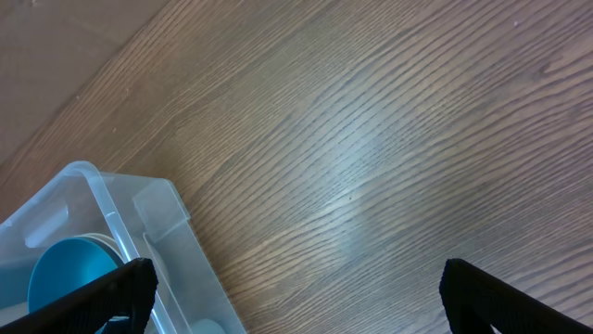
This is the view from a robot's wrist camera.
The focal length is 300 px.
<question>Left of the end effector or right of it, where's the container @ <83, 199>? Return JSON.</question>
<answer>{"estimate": "left"}</answer>
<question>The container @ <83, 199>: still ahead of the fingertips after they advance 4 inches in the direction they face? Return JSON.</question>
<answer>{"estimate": true}</answer>
